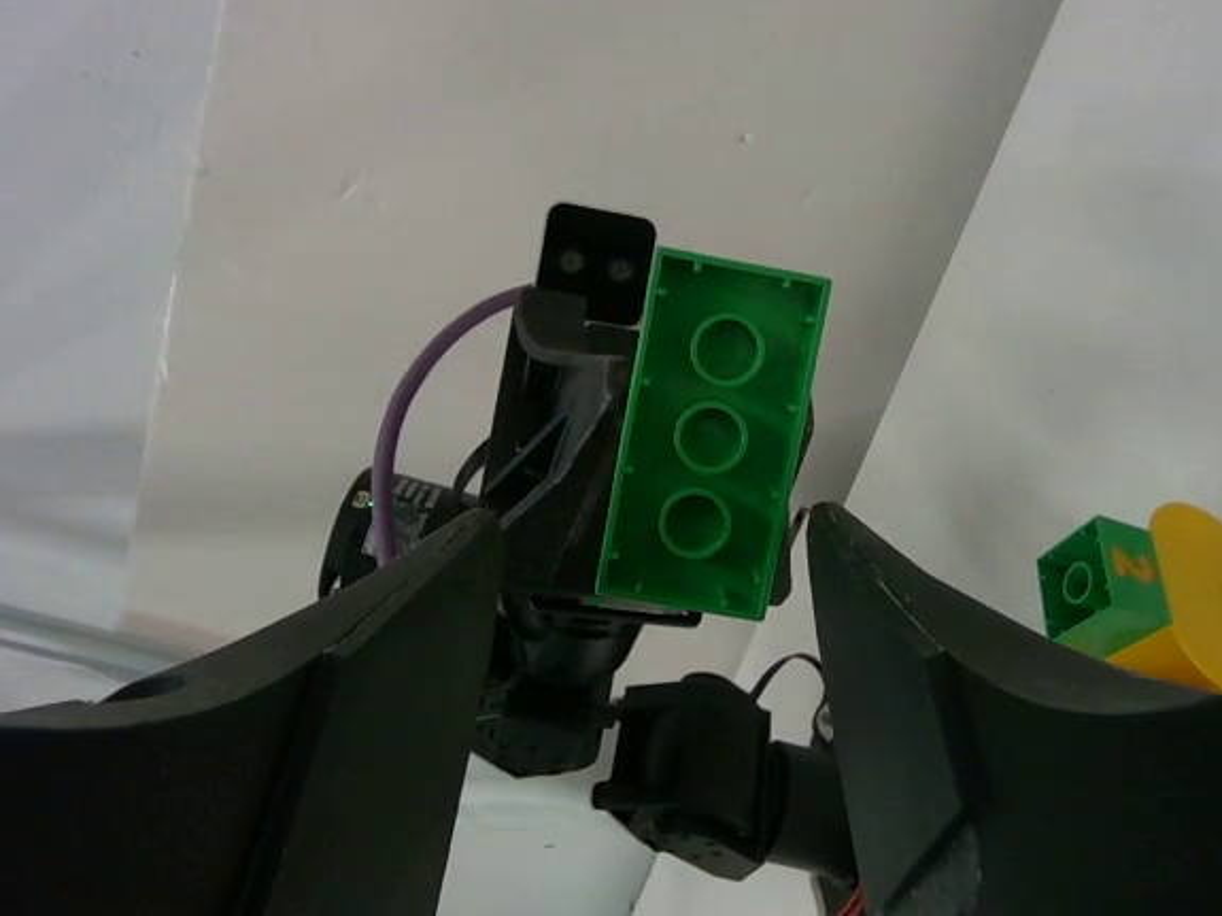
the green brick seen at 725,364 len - 58 mm
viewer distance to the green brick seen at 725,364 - 138 mm
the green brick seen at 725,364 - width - 29 mm
